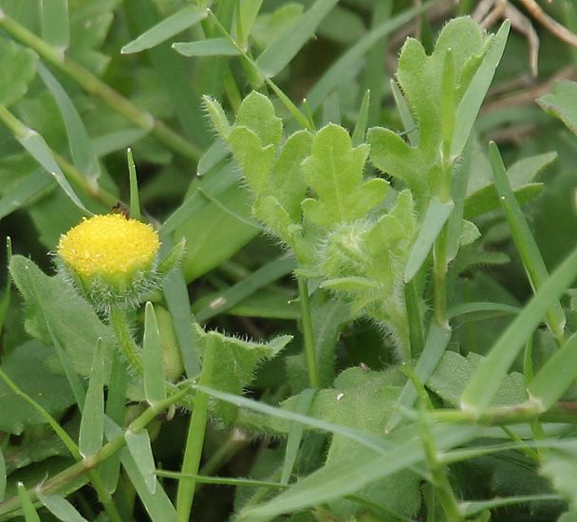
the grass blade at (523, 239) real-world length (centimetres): 1.9
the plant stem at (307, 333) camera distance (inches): 5.9
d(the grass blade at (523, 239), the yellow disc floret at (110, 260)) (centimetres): 3.9
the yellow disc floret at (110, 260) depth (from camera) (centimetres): 14.0
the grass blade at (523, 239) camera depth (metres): 0.140
